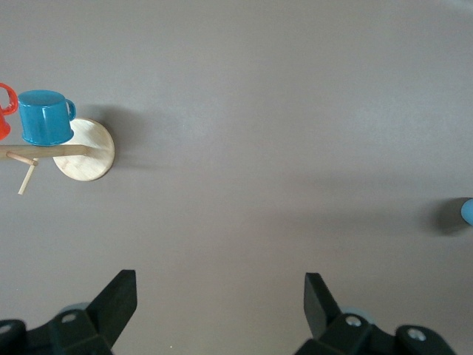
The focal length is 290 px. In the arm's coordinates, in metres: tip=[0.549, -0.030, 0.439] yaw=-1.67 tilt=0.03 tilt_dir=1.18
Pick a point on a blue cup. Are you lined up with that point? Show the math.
Blue cup: pixel (46, 112)
Going straight down, the gripper lands at: (240, 193)
Offset right in the image ≈ -0.292 m
Offset up in the image ≈ 0.149 m
Image right, in the arm's axes = (cos(yaw), sin(yaw)) = (cos(-1.67), sin(-1.67)) = (-0.099, -0.995)
Image up, in the arm's axes = (-sin(yaw), cos(yaw)) = (0.995, -0.099)
Move = offset right × image right + offset up × image up = -0.292 × (-0.099, -0.995) + 0.149 × (0.995, -0.099) = (0.177, 0.276) m
Target = tip + move = (0.549, -0.030) + (0.177, 0.276) = (0.726, 0.246) m
Length of the move = √(0.177² + 0.276²) = 0.328 m
Lined up (within 0.02 m)? 0.328 ≥ 0.02, so no
